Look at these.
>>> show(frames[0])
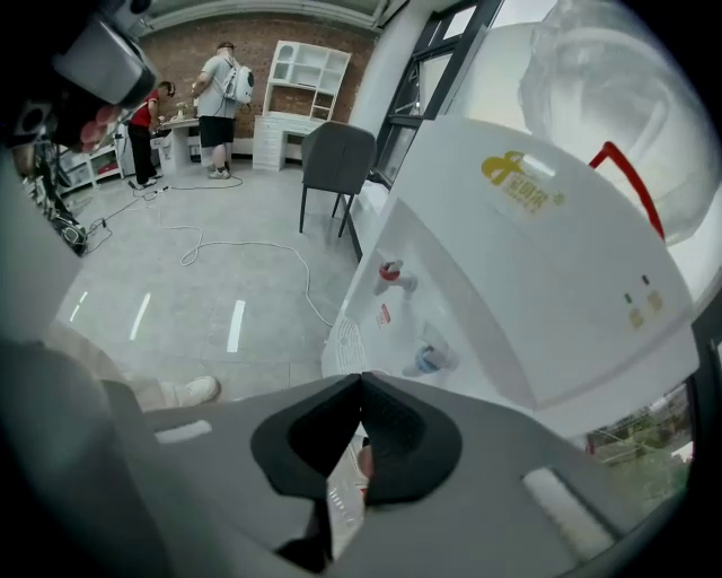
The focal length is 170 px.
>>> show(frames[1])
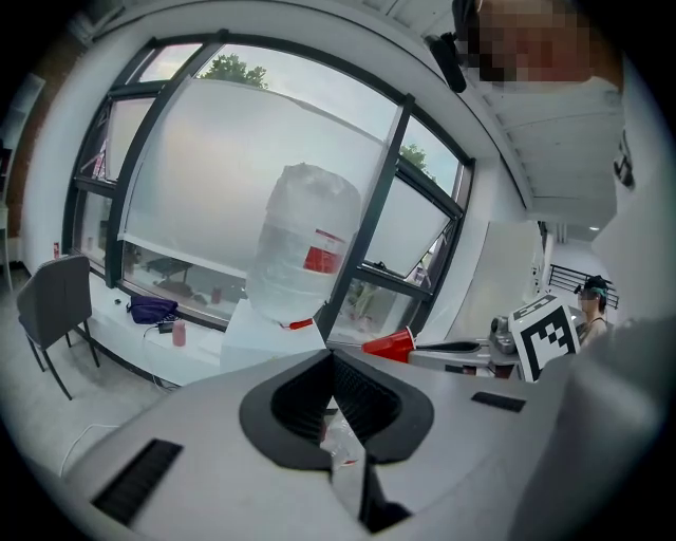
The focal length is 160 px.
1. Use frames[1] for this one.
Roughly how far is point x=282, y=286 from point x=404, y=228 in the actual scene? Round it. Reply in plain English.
Best guess: 49 inches.
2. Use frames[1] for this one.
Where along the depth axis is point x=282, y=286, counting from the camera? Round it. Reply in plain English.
Looks like 15 inches.
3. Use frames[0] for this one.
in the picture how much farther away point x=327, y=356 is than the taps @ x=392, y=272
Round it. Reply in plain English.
About 16 inches further away.
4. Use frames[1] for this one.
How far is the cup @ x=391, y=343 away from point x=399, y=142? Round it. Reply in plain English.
My estimate is 52 inches.
